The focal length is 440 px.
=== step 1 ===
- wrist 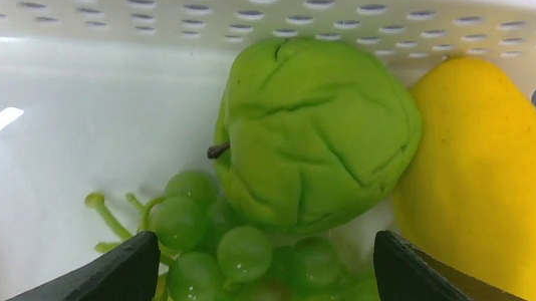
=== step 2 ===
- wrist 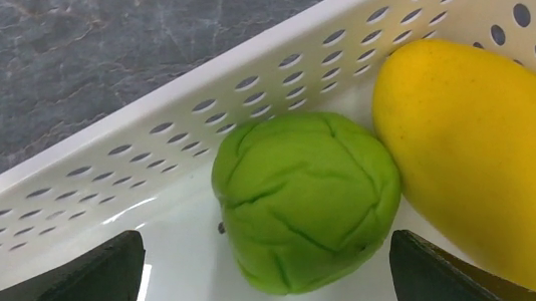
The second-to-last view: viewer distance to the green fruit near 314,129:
123 millimeters
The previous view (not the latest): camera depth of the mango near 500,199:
138 millimeters
